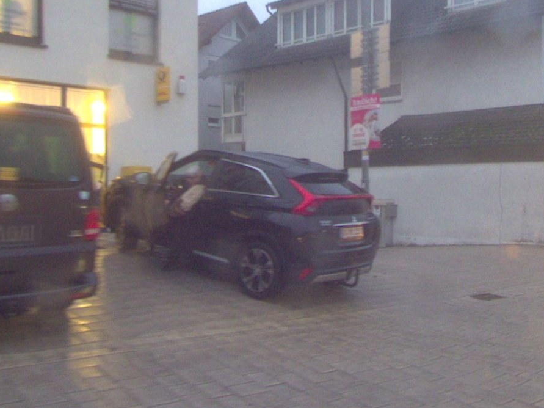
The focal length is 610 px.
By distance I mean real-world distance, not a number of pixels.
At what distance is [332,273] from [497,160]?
425 inches

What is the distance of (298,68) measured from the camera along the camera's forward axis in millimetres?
25030

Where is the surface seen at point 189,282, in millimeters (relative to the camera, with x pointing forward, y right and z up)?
(7517, -1030, -940)

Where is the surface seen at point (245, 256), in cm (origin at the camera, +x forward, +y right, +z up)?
(740, -33, -61)

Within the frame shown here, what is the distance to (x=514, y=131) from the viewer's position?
16748 millimetres

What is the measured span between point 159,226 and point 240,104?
71.4 ft

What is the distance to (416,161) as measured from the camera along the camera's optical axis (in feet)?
58.2

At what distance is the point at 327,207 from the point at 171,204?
2.11 m

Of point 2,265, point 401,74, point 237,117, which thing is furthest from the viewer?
point 237,117

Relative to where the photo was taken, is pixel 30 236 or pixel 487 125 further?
pixel 487 125

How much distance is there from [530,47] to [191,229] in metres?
14.7

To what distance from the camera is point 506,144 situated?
16.1 m

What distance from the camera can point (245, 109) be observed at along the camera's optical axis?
88.9 feet

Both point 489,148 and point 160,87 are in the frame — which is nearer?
point 160,87

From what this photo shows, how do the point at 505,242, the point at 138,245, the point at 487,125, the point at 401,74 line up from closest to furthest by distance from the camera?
the point at 138,245, the point at 505,242, the point at 487,125, the point at 401,74

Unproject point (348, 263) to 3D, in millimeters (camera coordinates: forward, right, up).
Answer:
(7289, 906, -684)

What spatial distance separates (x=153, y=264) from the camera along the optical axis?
824 centimetres

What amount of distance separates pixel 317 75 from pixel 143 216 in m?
16.9

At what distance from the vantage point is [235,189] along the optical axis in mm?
7713

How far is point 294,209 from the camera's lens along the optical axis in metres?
7.04

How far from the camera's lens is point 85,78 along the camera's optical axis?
11.4m

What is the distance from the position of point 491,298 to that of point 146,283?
4.62m
